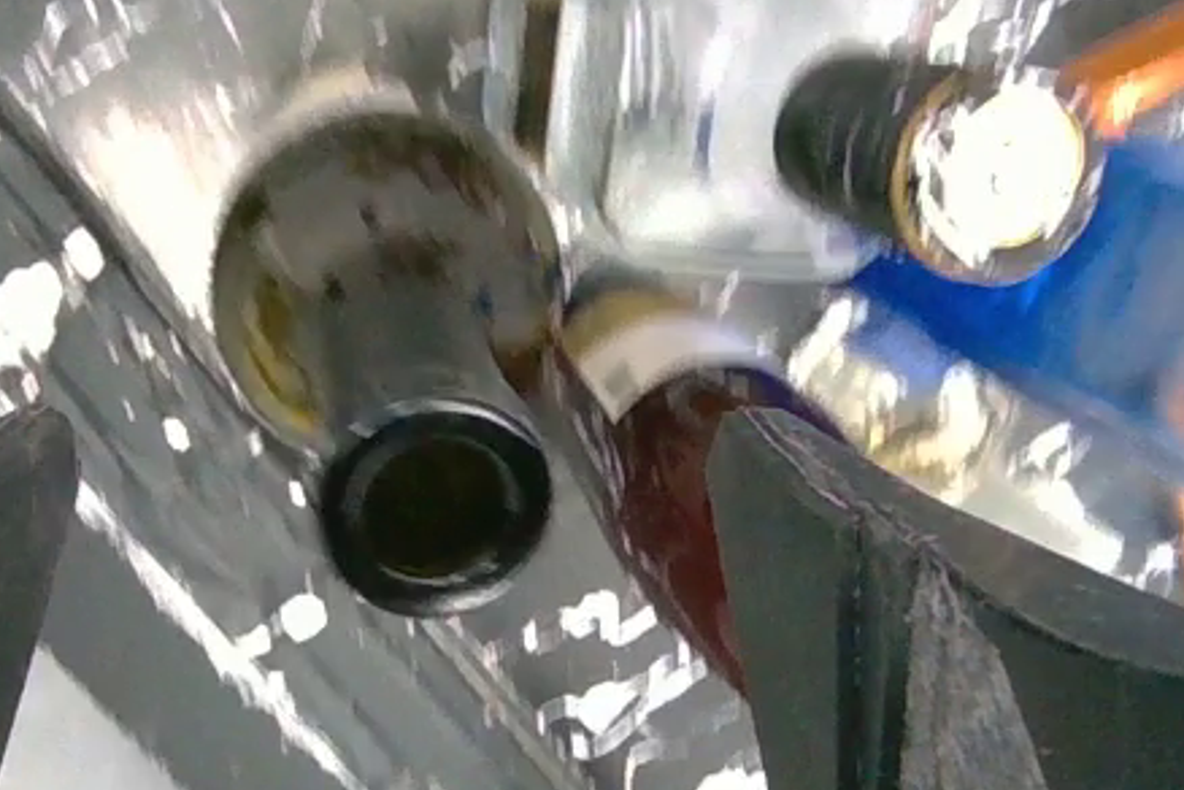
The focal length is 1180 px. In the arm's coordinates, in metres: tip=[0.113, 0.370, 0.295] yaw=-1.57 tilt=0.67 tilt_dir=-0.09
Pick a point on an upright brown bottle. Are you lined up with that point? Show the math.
Upright brown bottle: pixel (423, 442)
Where the gripper would land if lowered vertically: (391, 402)
Error right in the picture ~ 0.004 m
Error up in the picture ~ -0.006 m
Picture right, in the arm's axes = (cos(yaw), sin(yaw)) = (cos(-1.57), sin(-1.57)) = (0.001, -1.000)
Picture up, in the arm's axes = (-sin(yaw), cos(yaw)) = (1.000, 0.001)
Move = error right * picture right + error up * picture up = 0.004 * (0.001, -1.000) + (-0.006) * (1.000, 0.001) = (-0.006, -0.004) m
New position = tip + move = (0.113, 0.370) + (-0.006, -0.004) = (0.107, 0.366) m
Length of the move = sqrt((-0.006)**2 + (-0.004)**2) = 0.007 m
Lined up (within 0.02 m)? 0.007 < 0.02, so yes
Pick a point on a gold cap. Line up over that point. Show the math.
Gold cap: pixel (966, 166)
Where the gripper would land if lowered vertically: (391, 402)
Error right in the picture ~ 0.074 m
Error up in the picture ~ 0.033 m
Picture right, in the arm's axes = (cos(yaw), sin(yaw)) = (cos(-1.57), sin(-1.57)) = (0.001, -1.000)
Picture up, in the arm's axes = (-sin(yaw), cos(yaw)) = (1.000, 0.001)
Move = error right * picture right + error up * picture up = 0.074 * (0.001, -1.000) + 0.033 * (1.000, 0.001) = (0.033, -0.074) m
New position = tip + move = (0.113, 0.370) + (0.033, -0.074) = (0.146, 0.296) m
Length of the move = sqrt(0.033**2 + (-0.074)**2) = 0.081 m
Lined up already (within 0.02 m)? 0.081 >= 0.02, so no
